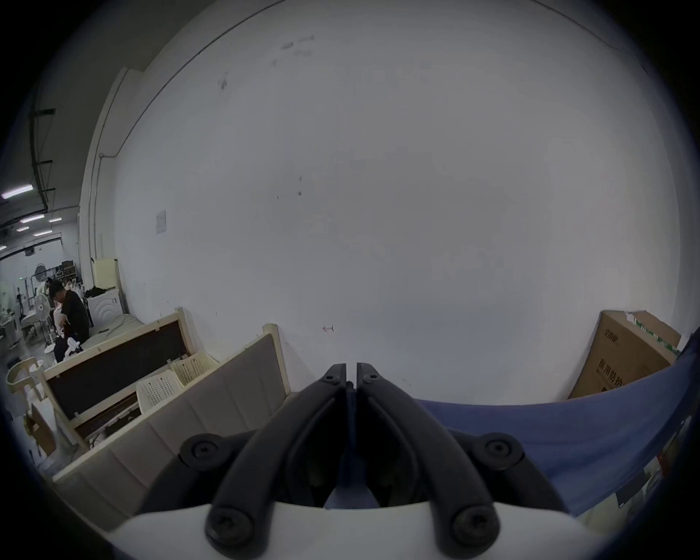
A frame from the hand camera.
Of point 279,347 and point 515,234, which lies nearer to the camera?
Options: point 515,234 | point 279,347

point 515,234

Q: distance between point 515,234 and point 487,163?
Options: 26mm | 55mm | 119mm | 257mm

257mm

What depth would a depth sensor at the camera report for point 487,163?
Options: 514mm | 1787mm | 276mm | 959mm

514mm

